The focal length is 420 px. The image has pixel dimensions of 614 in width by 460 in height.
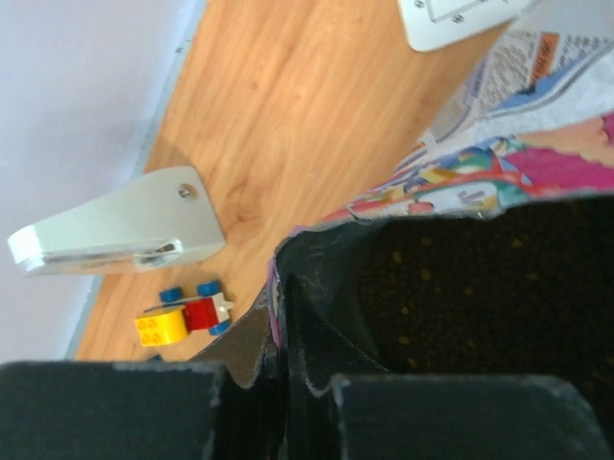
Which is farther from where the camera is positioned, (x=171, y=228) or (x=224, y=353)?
(x=171, y=228)

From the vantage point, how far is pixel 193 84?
46.6cm

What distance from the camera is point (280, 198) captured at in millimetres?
441

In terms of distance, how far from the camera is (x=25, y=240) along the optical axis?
1.061ft

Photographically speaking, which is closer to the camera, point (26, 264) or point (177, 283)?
point (26, 264)

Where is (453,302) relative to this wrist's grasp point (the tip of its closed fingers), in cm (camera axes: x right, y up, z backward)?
(13.9, -4.6, -22.8)

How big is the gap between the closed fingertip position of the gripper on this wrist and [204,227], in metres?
0.329

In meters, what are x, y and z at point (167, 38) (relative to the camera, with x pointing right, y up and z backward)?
(-0.158, 0.216, -0.459)

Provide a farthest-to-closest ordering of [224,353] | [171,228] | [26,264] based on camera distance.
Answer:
[171,228]
[26,264]
[224,353]

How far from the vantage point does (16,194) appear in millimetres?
422

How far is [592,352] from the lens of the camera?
13.17 inches

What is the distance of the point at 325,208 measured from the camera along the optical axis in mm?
420

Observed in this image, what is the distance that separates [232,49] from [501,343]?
38.7cm

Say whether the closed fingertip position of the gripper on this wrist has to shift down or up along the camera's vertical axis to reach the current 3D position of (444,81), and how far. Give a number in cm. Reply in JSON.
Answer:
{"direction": "up", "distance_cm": 14.4}

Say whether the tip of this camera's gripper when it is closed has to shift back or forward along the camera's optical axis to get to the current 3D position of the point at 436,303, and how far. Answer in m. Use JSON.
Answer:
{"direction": "forward", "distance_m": 0.234}

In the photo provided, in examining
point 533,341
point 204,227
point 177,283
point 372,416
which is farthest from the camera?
point 177,283

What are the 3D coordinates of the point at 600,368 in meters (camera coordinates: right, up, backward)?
(0.230, -0.109, -0.333)

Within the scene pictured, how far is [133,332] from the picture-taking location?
57.8 cm

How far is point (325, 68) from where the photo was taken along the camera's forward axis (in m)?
0.398

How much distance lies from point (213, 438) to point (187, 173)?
465mm

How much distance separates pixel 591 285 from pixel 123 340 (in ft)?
1.866

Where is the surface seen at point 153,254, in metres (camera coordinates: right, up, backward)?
(-0.160, -0.025, -0.422)

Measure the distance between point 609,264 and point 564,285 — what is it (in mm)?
34

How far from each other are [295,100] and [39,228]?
26.0 cm

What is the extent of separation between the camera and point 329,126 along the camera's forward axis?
15.98 inches

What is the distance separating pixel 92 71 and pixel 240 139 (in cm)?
16.3

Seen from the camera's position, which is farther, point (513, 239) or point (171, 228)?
point (171, 228)
